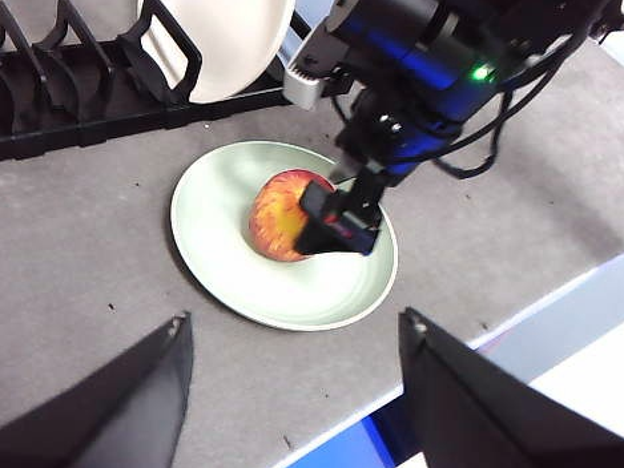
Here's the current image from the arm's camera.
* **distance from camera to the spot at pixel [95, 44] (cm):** 49.3
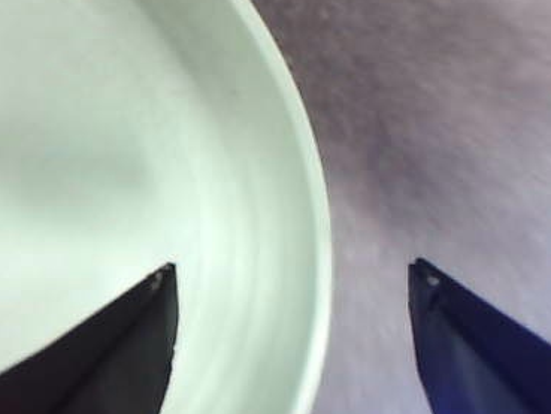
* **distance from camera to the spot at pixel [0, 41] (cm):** 15.6
